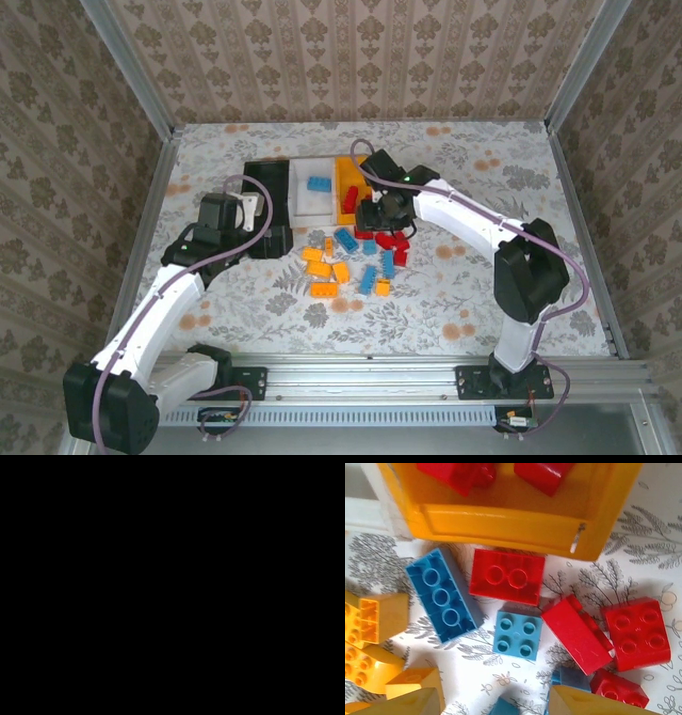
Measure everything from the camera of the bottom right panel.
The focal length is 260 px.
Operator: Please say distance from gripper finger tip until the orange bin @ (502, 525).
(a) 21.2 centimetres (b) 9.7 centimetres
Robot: b
